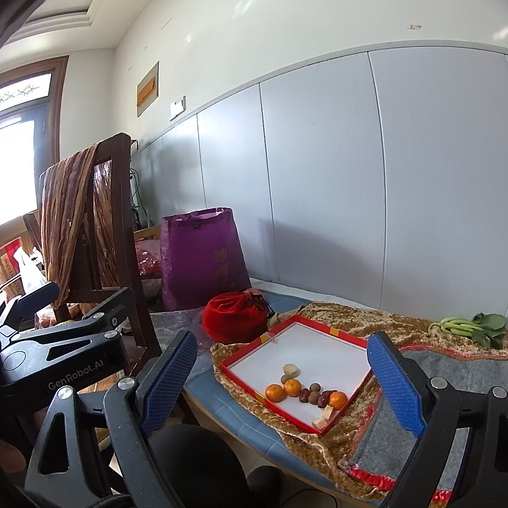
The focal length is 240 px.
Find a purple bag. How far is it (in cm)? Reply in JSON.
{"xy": [203, 265], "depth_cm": 65.2}
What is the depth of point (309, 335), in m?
0.61
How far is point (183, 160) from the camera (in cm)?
106.7
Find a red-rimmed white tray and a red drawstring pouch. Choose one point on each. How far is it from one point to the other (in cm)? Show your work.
Red-rimmed white tray: at (328, 356), depth ≈ 53.1 cm
Red drawstring pouch: at (235, 316), depth ≈ 58.3 cm
Offset across the image ≈ 23.6 cm
Depth offset = 58.3 - 53.1 = 5.2 cm
Distance = √(offset across the image² + depth offset²) = √(23.6² + 5.2²) = 24.2 cm
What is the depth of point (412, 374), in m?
0.08
